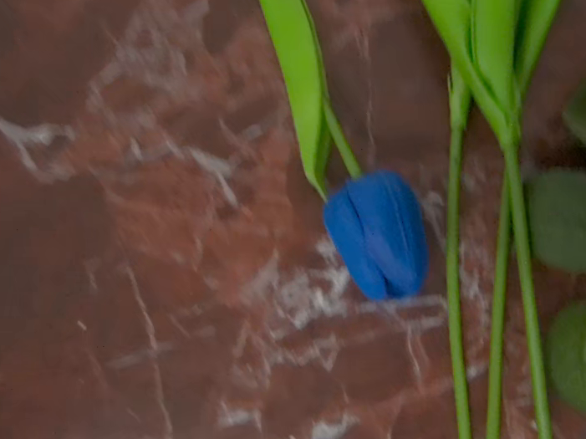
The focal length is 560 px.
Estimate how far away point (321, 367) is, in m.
0.220
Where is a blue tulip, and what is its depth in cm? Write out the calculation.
Location: (373, 211)
Opposite edges: (342, 257), (421, 220)
Size in pixels = √((421 − 342)² + (257 − 220)²) = 87 px
Physical size ≈ 3.1 cm
Distance from the camera = focal length × physical size ÷ size in pixels = 560 × 3.1 ÷ 87 = 20.0 cm
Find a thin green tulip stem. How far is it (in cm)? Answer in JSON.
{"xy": [512, 159], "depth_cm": 21.6}
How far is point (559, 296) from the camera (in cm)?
22.2
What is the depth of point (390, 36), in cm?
24.8
